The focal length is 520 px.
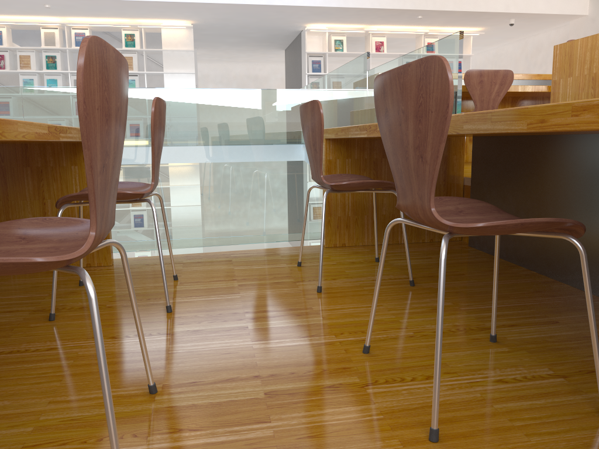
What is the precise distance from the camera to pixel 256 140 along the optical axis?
101 inches

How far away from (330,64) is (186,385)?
11901 mm

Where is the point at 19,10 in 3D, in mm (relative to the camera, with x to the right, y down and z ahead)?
(-3787, -2887, 7004)

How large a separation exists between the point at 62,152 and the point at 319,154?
1146mm

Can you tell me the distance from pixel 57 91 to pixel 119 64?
1720mm

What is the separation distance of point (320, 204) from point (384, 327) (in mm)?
1246

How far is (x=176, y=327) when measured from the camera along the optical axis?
1.56m

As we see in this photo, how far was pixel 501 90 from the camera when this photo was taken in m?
3.79

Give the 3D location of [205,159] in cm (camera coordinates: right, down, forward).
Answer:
(-46, -32, 251)

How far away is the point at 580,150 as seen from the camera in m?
1.85

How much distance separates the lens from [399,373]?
4.04ft

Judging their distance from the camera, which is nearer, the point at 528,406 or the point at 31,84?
the point at 528,406

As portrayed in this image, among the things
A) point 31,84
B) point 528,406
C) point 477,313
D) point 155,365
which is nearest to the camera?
point 528,406

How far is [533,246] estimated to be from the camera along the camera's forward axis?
84.3 inches

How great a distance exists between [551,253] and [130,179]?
6.09 feet

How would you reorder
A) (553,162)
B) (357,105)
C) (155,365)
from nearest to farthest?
(155,365) → (553,162) → (357,105)

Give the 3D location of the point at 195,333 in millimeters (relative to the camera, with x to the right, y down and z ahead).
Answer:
(-303, 317, 1506)

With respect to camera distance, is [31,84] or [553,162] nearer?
[553,162]

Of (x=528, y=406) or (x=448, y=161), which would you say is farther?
(x=448, y=161)

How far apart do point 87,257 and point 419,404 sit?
174cm

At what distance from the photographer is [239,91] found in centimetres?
251

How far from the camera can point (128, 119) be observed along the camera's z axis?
2.40m

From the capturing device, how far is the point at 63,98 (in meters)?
2.31
